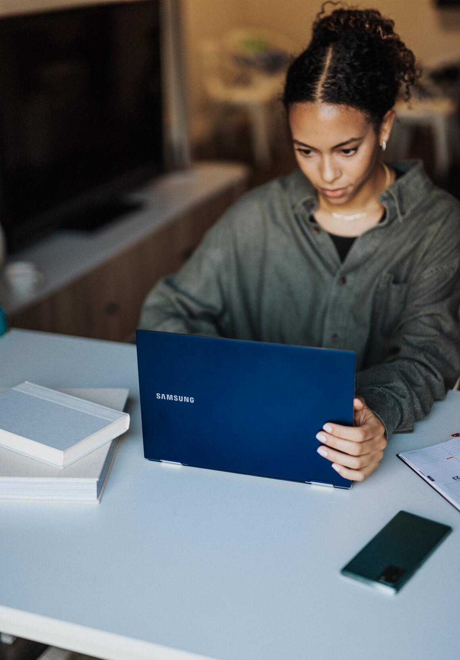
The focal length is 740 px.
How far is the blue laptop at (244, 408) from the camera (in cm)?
104.1
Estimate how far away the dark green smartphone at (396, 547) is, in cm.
93.9
